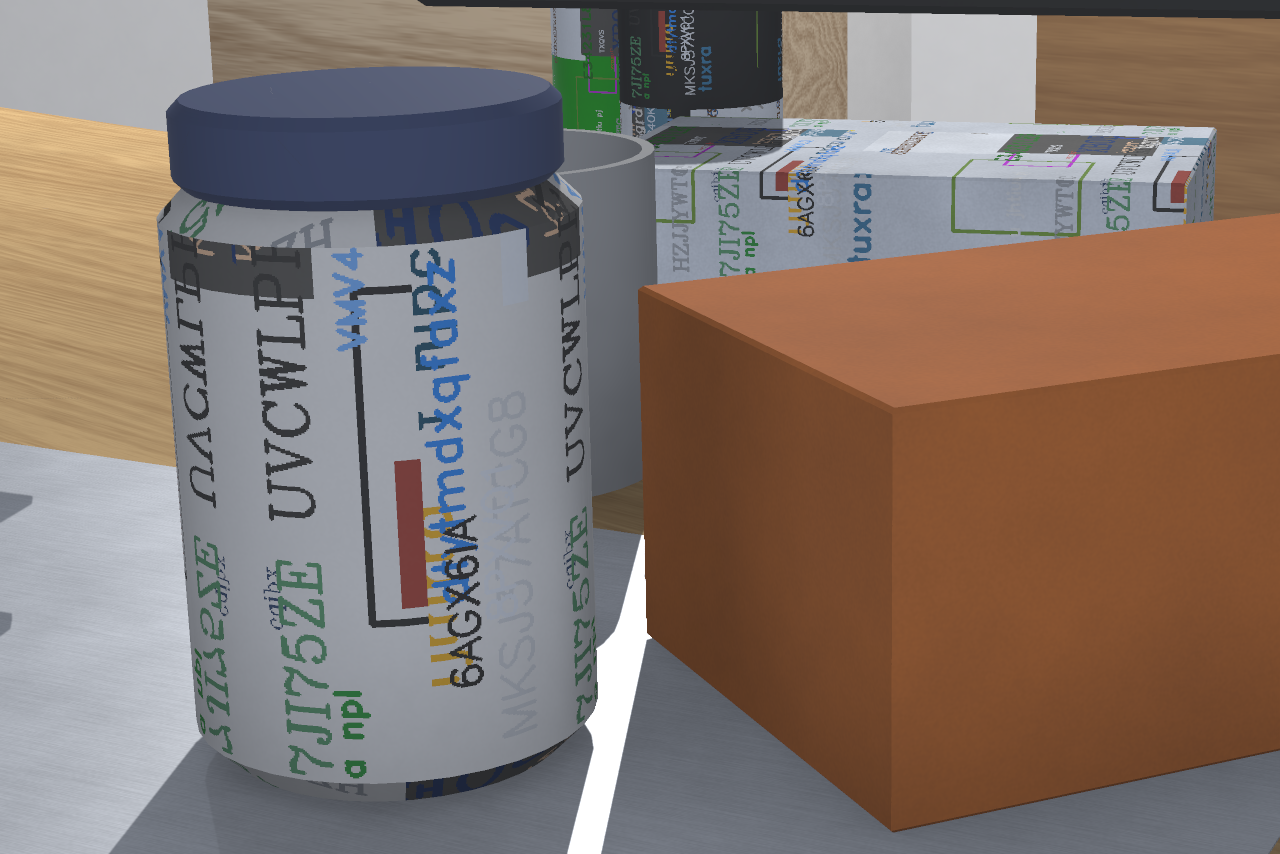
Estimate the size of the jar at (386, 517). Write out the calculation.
Physical size ≈ 12.9 cm
Endpoints: (361, 68), (402, 799)
Apparent size = sqrt((402 - 361)^2 + (799 - 68)^2) = 732 px
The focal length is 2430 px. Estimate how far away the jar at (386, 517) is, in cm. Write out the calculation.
Depth = focal length * physical size / apparent size = 2430 * 12.9 / 732 = 42.8 cm
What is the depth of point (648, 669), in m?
0.474
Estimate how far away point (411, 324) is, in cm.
38.9
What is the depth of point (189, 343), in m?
0.403
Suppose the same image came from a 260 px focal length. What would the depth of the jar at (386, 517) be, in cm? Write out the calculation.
Depth = focal length * physical size / apparent size = 260 * 12.9 / 732 = 4.6 cm
